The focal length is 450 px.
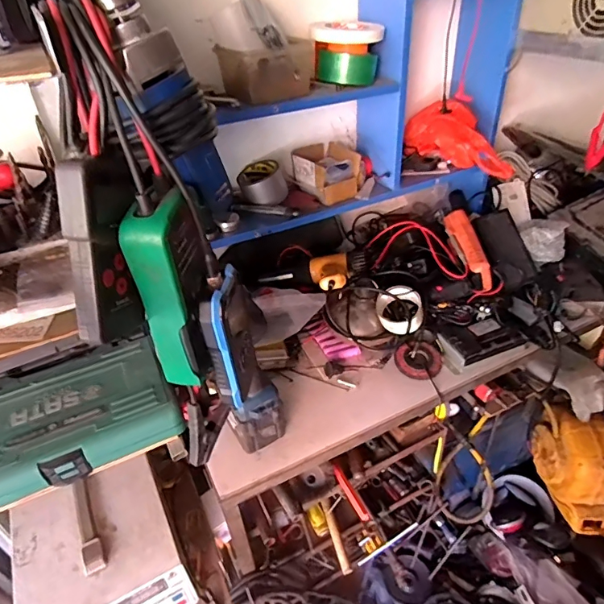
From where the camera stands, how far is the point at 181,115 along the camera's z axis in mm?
380

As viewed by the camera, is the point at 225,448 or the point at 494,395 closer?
the point at 225,448

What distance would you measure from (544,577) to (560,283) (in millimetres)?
878

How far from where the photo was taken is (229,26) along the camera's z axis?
0.760 m

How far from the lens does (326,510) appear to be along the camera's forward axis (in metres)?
1.018

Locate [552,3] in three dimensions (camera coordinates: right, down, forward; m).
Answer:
(0.464, -0.554, 0.842)

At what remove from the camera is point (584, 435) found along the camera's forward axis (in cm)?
111.1

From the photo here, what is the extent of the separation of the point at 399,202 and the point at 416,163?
0.510ft

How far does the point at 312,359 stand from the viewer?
2.929ft

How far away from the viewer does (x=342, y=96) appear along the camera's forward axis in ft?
2.681

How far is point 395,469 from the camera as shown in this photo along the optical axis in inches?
43.78

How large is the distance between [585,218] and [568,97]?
370 millimetres

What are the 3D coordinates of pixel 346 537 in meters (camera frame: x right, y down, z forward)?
(0.115, 0.605, 1.165)

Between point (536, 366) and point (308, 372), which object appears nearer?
point (308, 372)

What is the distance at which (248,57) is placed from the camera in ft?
2.380

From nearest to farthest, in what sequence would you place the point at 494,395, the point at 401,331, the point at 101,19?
the point at 101,19
the point at 401,331
the point at 494,395

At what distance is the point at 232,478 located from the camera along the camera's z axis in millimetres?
694

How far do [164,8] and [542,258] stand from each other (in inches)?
34.23

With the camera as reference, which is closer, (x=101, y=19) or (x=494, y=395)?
(x=101, y=19)

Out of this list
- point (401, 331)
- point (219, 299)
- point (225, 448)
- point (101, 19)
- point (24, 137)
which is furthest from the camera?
point (401, 331)

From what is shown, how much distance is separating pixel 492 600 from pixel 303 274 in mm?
1134

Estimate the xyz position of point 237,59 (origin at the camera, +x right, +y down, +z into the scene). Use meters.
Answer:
(-0.104, -0.395, 0.738)

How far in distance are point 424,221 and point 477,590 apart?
3.588ft
